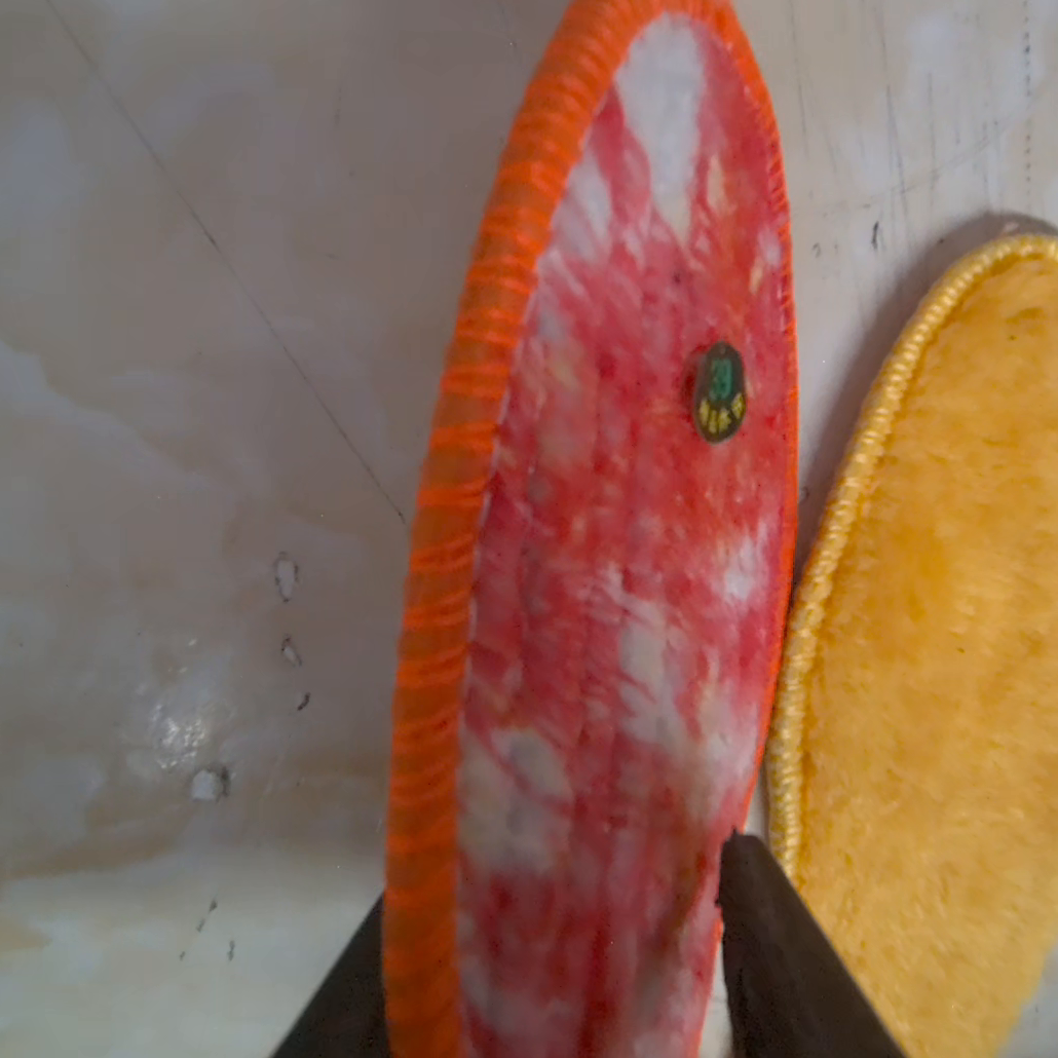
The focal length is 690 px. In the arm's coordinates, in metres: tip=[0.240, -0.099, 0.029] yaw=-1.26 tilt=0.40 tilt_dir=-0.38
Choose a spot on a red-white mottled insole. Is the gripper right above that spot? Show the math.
Red-white mottled insole: pixel (608, 559)
Going straight down, the gripper lands at: (549, 797)
Offset right in the picture ≈ 0.001 m
Offset up in the picture ≈ 0.045 m
Picture right, in the arm's axes = (cos(yaw), sin(yaw)) = (cos(-1.26), sin(-1.26)) = (0.306, -0.952)
Picture up, in the arm's axes = (-sin(yaw), cos(yaw)) = (0.952, 0.306)
Move = offset right × picture right + offset up × picture up = 0.001 × (0.306, -0.952) + 0.045 × (0.952, 0.306) = (0.043, 0.013) m
Target = tip + move = (0.240, -0.099) + (0.043, 0.013) = (0.283, -0.086) m
Distance to move = √(0.043² + 0.013²) = 0.045 m
Lined up (within 0.02 m)? 0.045 ≥ 0.02, so no
